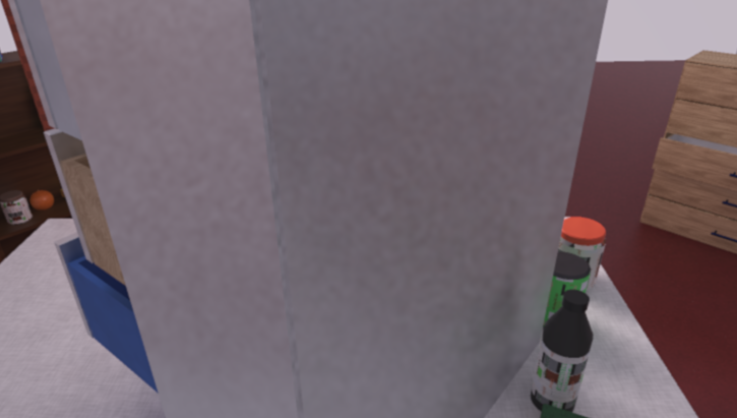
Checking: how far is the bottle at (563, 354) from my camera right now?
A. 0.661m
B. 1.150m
A. 0.661m
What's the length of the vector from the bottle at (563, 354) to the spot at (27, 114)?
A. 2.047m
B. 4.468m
A. 2.047m
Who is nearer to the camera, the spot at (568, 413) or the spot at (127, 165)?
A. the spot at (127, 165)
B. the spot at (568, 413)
A. the spot at (127, 165)
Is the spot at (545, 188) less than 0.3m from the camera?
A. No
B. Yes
A. No
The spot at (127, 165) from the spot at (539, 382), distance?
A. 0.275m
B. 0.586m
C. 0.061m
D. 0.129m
B. 0.586m
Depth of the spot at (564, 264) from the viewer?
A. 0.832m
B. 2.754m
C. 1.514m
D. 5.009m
A. 0.832m
